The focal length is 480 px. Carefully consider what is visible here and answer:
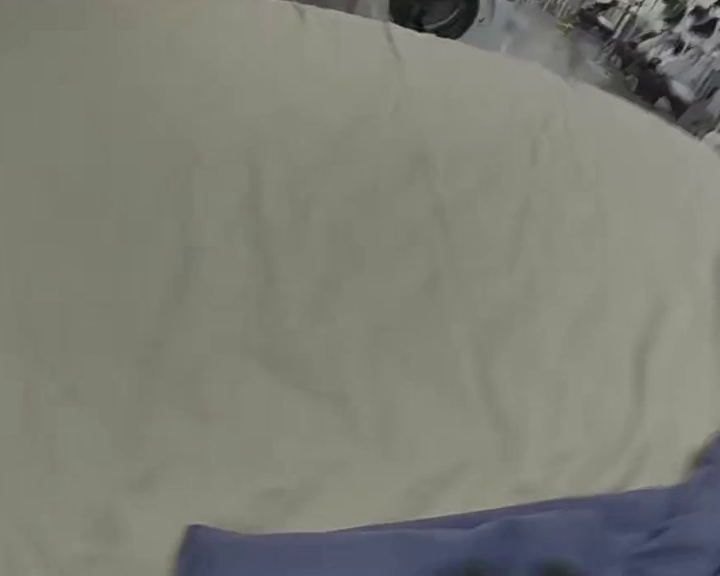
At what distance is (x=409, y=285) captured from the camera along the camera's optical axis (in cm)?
34.2

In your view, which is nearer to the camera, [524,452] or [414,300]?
[524,452]

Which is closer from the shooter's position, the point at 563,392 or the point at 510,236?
the point at 563,392

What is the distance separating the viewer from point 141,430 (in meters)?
0.23

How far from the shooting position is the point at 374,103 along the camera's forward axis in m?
0.56

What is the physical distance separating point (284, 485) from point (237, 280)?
140mm

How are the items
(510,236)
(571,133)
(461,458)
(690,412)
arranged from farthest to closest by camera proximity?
1. (571,133)
2. (510,236)
3. (690,412)
4. (461,458)

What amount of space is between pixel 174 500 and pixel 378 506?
101 mm

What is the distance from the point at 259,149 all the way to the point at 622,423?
0.38 meters

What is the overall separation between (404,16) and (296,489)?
1919 mm

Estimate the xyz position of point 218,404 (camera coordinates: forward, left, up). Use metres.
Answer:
(0.247, 0.078, -0.058)

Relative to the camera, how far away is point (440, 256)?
14.76 inches

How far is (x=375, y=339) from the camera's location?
0.30 meters

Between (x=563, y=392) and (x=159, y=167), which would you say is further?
(x=159, y=167)

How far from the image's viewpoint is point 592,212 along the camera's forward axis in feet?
1.65

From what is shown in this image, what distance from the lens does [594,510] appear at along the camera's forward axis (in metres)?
0.22

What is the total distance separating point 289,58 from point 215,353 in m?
0.47

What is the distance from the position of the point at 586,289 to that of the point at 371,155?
0.24 meters

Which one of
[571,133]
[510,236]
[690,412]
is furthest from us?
[571,133]

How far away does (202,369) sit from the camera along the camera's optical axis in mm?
260

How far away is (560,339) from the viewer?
33.9 cm

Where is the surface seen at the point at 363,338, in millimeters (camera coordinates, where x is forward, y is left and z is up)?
(300, -2, -32)

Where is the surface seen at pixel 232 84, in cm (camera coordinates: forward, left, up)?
(51.0, 15.5, 22.6)
